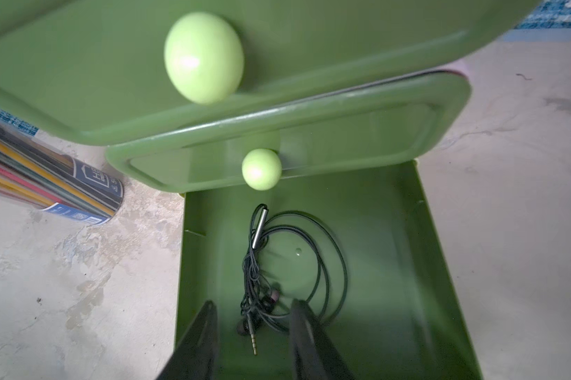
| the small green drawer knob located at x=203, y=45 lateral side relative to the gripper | left |
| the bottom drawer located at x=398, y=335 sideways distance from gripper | 4.5 inches to the right |
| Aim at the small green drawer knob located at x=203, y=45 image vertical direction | up |
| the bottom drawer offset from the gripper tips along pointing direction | 2.1 inches |
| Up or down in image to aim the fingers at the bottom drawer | down |
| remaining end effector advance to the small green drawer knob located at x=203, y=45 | 0.6 inches |
